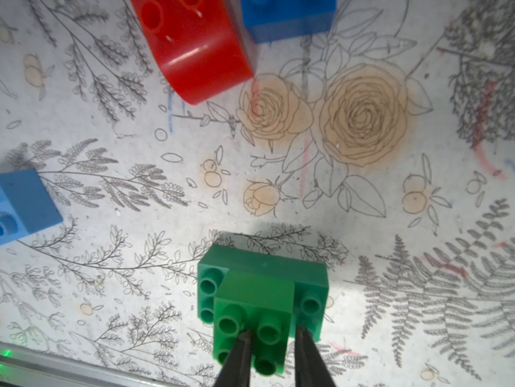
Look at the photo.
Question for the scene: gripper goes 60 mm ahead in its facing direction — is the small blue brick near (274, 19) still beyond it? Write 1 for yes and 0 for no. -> 0
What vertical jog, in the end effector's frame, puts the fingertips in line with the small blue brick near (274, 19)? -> 106 mm up
